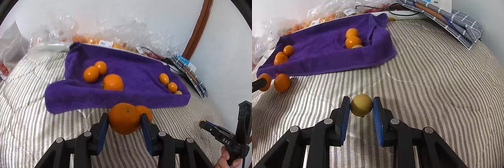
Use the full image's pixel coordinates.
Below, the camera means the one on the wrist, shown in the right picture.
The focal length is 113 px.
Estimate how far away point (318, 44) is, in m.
0.300
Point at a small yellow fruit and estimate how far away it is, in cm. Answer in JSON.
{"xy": [361, 105], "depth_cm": 10.8}
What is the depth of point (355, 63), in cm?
19.2
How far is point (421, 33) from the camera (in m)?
0.261
